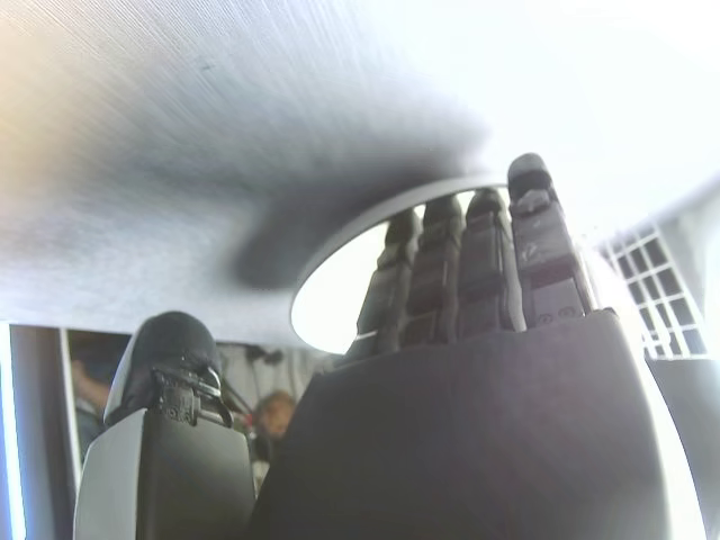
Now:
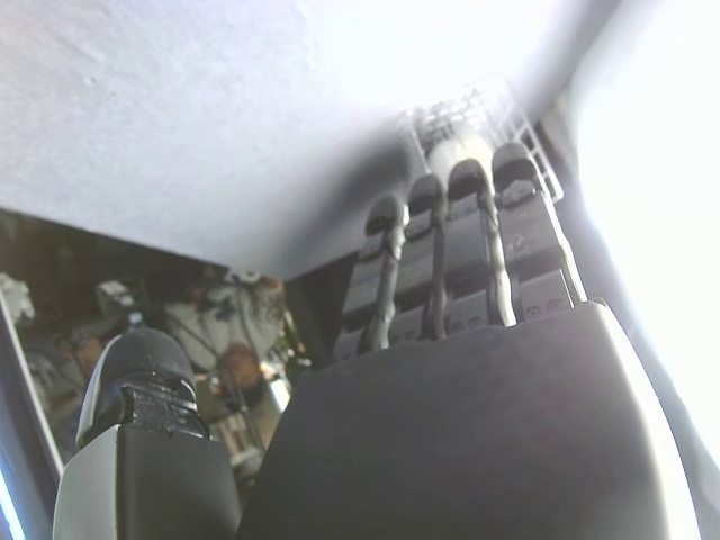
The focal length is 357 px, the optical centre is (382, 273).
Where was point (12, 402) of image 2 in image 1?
[51, 489]
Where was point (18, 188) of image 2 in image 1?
[98, 314]
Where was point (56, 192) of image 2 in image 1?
[136, 315]
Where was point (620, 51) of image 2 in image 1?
out of view
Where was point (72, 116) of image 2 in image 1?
[169, 262]
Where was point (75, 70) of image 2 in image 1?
[183, 229]
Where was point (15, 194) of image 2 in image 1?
[93, 318]
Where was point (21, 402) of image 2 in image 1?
[59, 488]
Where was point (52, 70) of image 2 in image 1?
[157, 231]
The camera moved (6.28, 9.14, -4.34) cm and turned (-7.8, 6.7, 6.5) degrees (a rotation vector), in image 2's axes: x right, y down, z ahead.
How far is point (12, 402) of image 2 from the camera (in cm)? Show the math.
Same point in image 1: (51, 489)
Lens distortion: too large to triangulate
Estimated depth ≈ 44.9 cm
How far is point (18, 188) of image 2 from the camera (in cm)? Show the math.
Same point in image 1: (98, 314)
Lens distortion: too large to triangulate
Estimated depth ≈ 27.0 cm
